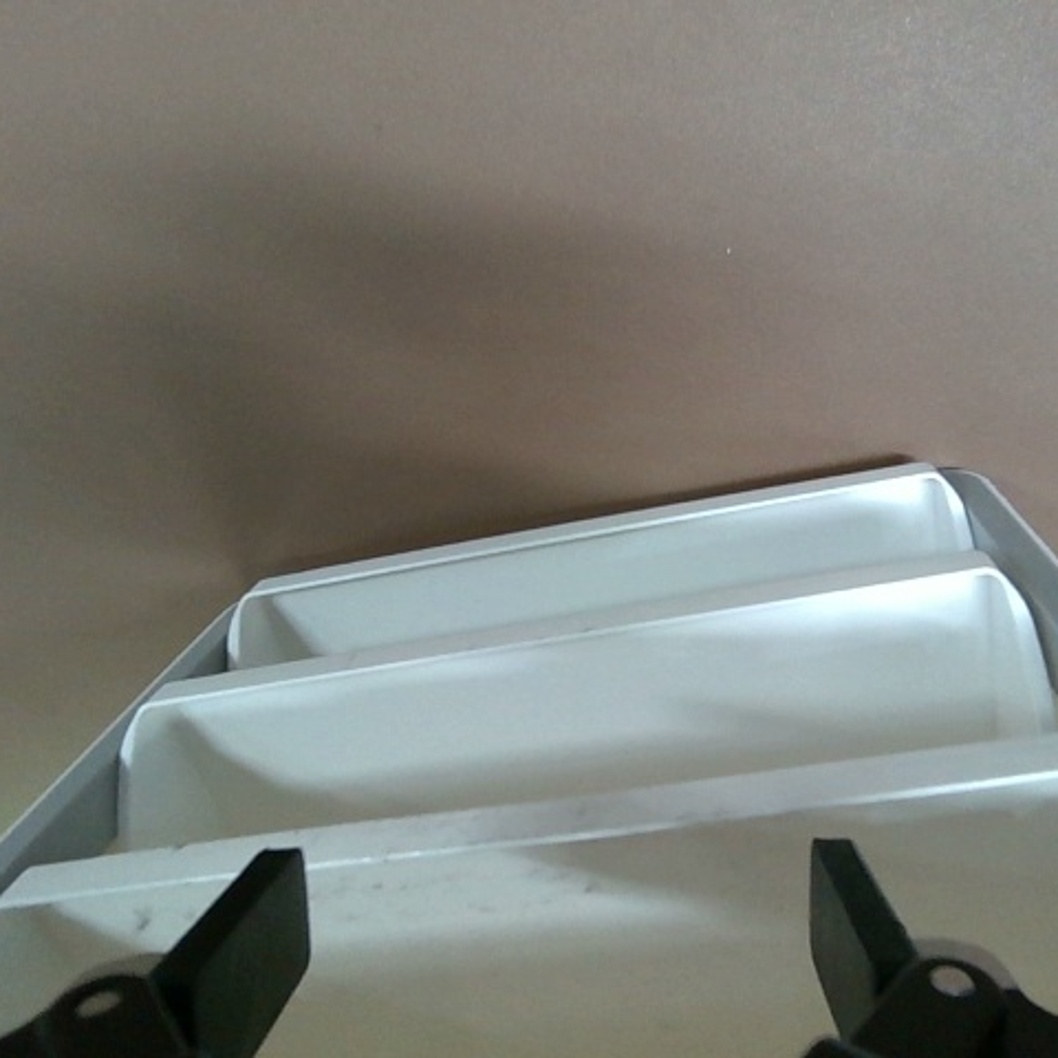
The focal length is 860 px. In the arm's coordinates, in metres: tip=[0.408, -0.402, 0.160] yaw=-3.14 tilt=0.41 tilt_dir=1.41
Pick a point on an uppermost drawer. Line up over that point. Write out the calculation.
Uppermost drawer: at (567, 902)
Where the gripper would land: (569, 825)
Gap right in the image ~ 0.000 m
Gap up in the image ~ -0.019 m
Image right, in the arm's axes = (cos(yaw), sin(yaw)) = (cos(-3.14), sin(-3.14)) = (-1.000, -0.002)
Image up, in the arm's axes = (-sin(yaw), cos(yaw)) = (0.002, -1.000)
Move = gap right * image right + gap up * image up = 0.000 * (-1.000, -0.002) + (-0.019) * (0.002, -1.000) = (0.000, 0.019) m
Target = tip + move = (0.408, -0.402) + (0.000, 0.019) = (0.408, -0.383) m
Length of the move = sqrt(0.000**2 + 0.019**2) = 0.019 m
Lined up to begin with (within 0.02 m)? 0.019 < 0.02, so yes
